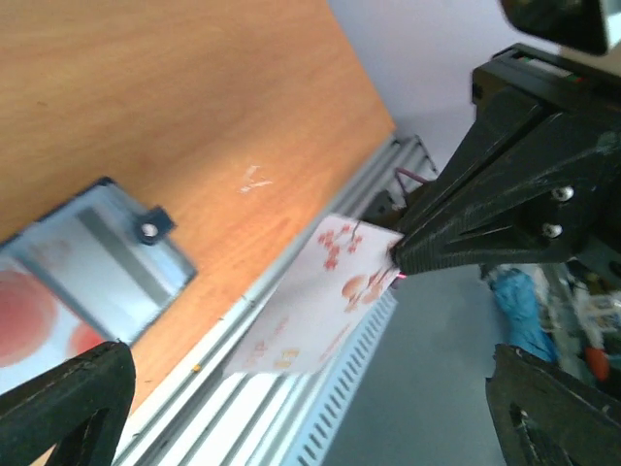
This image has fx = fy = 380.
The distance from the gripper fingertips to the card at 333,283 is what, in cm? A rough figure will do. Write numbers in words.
five centimetres
